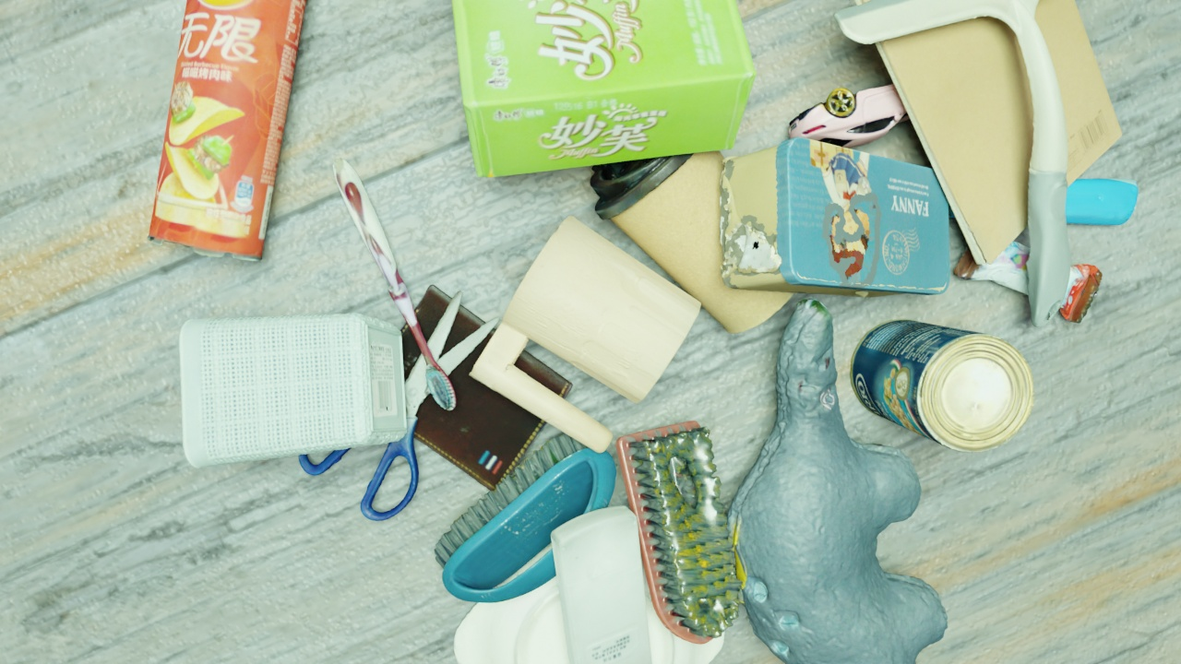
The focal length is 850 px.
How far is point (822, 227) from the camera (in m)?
0.511
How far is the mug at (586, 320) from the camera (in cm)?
55.3
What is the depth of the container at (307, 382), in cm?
53.3
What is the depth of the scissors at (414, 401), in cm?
57.7
